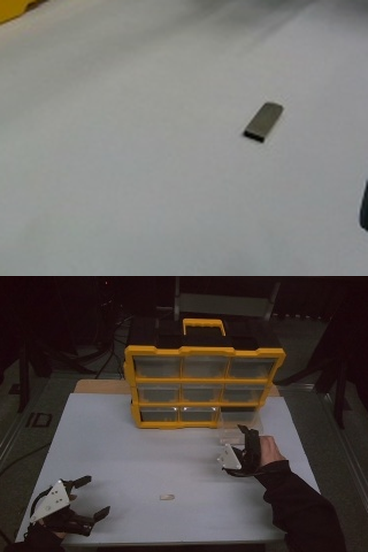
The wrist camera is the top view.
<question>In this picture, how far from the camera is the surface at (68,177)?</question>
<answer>21.0 centimeters</answer>
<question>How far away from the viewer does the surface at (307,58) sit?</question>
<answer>34.2 centimeters</answer>
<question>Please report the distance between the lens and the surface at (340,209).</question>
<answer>21.9 centimeters</answer>
